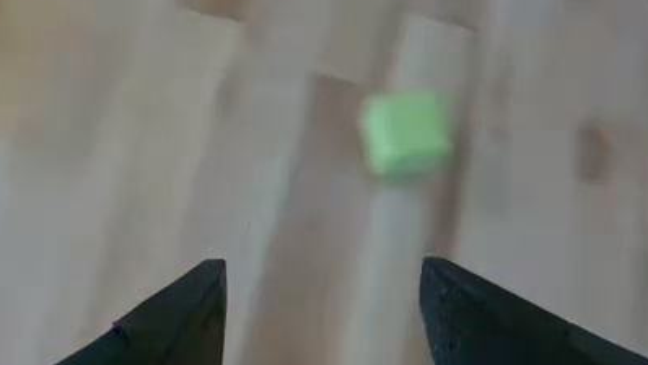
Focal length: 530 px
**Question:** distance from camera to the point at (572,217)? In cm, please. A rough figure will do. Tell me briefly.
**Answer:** The point at (572,217) sits about 27cm away.

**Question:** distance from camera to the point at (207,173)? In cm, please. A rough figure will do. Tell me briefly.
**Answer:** The point at (207,173) sits about 25cm away.

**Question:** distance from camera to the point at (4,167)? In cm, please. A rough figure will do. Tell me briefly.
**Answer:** The point at (4,167) sits about 24cm away.

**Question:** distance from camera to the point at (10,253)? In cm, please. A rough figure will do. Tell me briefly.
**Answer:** The point at (10,253) sits about 23cm away.

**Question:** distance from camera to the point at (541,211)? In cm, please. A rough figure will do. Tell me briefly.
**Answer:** The point at (541,211) sits about 27cm away.

